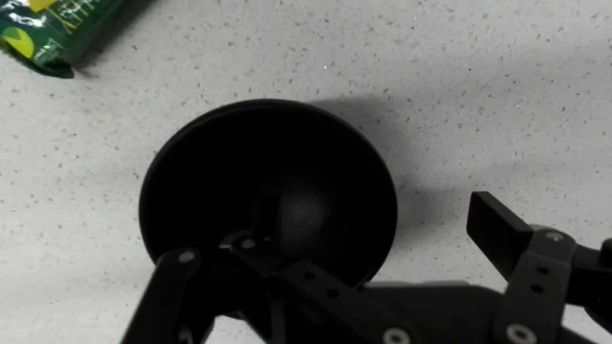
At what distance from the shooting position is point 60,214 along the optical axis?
22.5 centimetres

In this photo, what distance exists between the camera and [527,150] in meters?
0.227

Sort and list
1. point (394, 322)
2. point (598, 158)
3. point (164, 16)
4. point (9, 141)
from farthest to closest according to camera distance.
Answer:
point (598, 158), point (9, 141), point (164, 16), point (394, 322)

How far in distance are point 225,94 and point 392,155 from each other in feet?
0.359

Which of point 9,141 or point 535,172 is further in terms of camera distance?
point 535,172

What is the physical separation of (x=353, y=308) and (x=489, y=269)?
9.22 inches

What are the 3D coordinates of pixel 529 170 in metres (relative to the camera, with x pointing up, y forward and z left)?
(-0.002, 0.234, -0.148)

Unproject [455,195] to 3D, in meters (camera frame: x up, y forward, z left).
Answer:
(-0.019, 0.238, -0.100)

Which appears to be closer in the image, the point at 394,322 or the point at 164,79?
the point at 394,322

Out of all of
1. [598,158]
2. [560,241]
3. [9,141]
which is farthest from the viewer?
[598,158]

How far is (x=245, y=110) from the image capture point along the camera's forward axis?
0.153m

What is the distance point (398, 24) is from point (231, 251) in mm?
151

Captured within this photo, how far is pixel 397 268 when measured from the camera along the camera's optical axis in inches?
10.29

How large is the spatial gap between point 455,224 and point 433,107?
90 millimetres

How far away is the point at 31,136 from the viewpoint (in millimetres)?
203

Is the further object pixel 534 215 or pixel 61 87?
pixel 534 215

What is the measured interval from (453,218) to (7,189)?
0.290 m

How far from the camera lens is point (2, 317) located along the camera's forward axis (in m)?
0.256

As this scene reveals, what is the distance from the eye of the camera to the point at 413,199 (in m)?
0.237

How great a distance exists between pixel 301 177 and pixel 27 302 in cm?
22.4

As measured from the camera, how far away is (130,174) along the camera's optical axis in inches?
8.53

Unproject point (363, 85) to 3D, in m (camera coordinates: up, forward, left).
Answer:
(0.048, 0.204, -0.032)

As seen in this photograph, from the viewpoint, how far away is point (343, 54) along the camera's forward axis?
196mm
